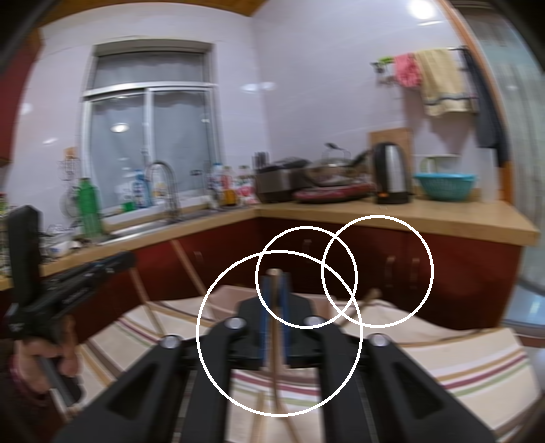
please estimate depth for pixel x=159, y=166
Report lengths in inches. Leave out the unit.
49.2
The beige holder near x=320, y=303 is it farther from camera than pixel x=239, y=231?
No
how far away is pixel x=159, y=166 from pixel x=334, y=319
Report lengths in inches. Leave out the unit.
54.9
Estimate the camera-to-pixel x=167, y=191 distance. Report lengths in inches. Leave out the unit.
51.6
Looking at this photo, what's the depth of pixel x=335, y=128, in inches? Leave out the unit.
46.7
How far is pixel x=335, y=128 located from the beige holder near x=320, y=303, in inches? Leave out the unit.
48.2
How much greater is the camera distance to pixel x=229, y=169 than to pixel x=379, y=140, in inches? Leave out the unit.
15.8
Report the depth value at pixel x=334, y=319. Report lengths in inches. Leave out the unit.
17.3
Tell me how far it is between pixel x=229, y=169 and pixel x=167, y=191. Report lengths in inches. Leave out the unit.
18.4
